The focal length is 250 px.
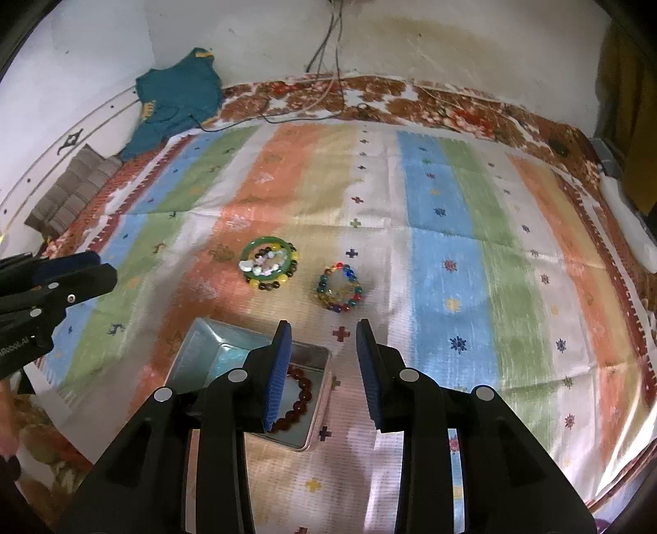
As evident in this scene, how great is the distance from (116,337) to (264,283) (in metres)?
0.250

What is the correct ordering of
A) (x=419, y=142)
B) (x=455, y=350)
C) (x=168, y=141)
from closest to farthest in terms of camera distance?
(x=455, y=350), (x=419, y=142), (x=168, y=141)

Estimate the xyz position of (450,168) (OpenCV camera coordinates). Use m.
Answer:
(0.269, -0.219, 0.478)

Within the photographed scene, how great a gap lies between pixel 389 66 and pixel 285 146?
0.609m

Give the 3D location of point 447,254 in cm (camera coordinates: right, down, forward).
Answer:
(17.4, -2.1, 33.8)

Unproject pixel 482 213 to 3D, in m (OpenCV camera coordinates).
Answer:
(0.282, -0.101, 0.392)

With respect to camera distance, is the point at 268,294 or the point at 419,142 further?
the point at 419,142

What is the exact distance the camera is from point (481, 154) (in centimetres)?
53.2

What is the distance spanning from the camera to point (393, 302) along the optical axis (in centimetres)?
29.8

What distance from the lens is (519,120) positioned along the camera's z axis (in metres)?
0.614

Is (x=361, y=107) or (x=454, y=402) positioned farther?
(x=361, y=107)

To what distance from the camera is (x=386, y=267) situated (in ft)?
1.082

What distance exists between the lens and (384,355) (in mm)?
93

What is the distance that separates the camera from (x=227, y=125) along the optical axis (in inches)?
26.63

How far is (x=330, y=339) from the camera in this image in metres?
0.280

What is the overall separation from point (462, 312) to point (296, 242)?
0.249 meters

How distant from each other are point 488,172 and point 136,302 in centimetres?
74.6

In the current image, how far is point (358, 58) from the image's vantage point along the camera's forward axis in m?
0.713

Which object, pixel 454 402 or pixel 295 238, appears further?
pixel 295 238

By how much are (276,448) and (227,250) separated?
0.278m

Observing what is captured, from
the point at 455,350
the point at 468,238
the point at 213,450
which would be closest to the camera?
the point at 213,450

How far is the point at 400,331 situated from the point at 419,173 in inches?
13.34

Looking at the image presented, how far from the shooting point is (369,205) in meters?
0.402
